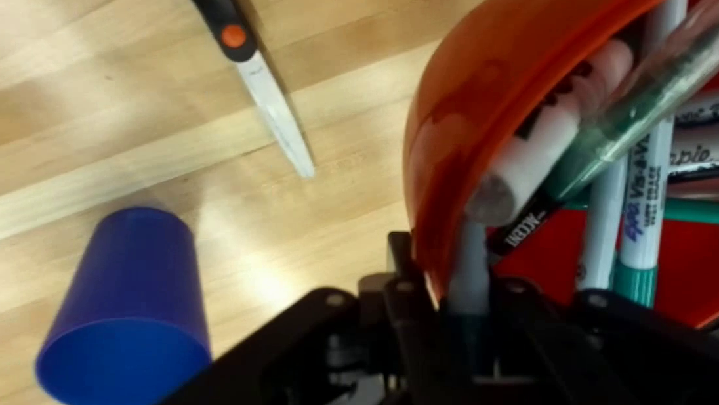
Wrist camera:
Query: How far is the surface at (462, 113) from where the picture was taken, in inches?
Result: 4.7in
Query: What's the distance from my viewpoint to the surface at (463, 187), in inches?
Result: 4.4in
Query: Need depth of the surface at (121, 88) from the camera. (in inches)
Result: 9.7in
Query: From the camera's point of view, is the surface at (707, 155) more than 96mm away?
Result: yes
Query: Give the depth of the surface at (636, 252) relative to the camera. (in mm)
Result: 142mm
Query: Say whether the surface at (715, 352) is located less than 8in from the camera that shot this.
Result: yes
